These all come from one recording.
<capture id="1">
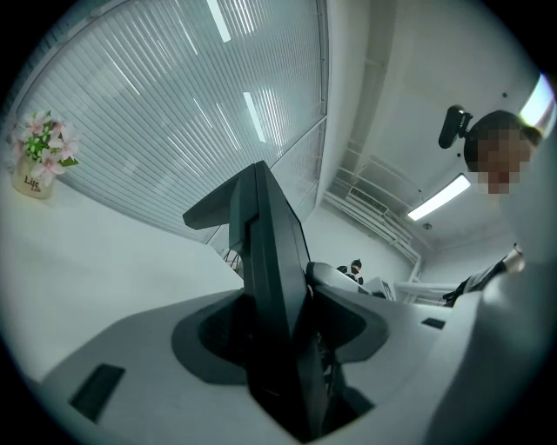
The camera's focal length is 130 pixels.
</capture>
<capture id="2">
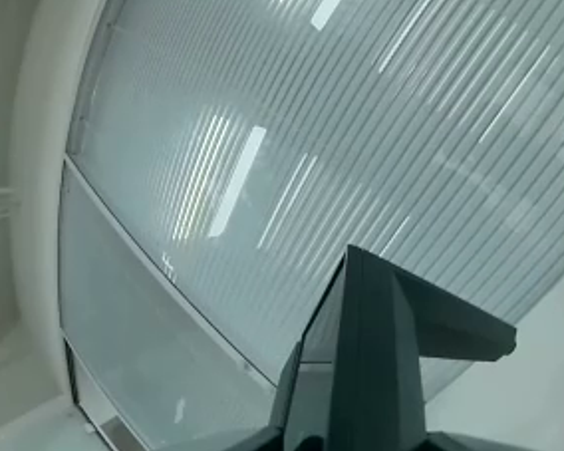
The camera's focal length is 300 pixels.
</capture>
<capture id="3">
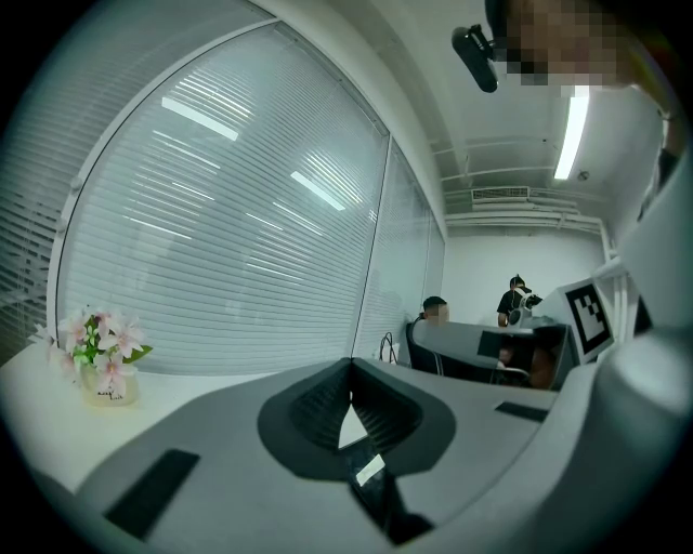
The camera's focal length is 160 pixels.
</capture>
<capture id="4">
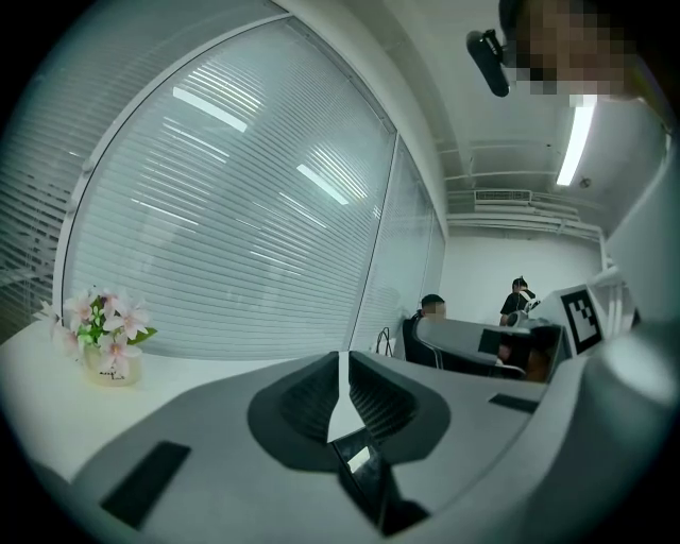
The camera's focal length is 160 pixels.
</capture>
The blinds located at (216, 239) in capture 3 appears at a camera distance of 0.35 m.
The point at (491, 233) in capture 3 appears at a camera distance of 2.28 m.
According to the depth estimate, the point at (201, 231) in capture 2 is 0.77 m from the camera.
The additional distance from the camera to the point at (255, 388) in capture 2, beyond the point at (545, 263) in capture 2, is 0.37 m.
